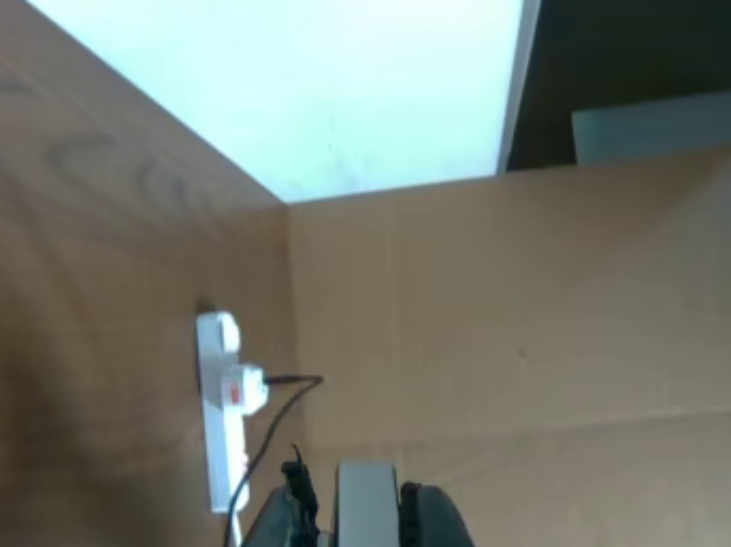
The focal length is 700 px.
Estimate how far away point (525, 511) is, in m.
1.080
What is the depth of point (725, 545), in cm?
102.2
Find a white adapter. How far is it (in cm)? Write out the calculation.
Location: (233, 386)
Edges: (227, 313), (241, 478)
Apparent size = √((241 - 227)² + (478 - 313)²) = 166 px
Actual size ≈ 17.8 cm
Depth = focal length × actual size / apparent size = 700 × 17.8 / 166 = 75.1 cm
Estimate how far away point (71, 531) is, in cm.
46.6
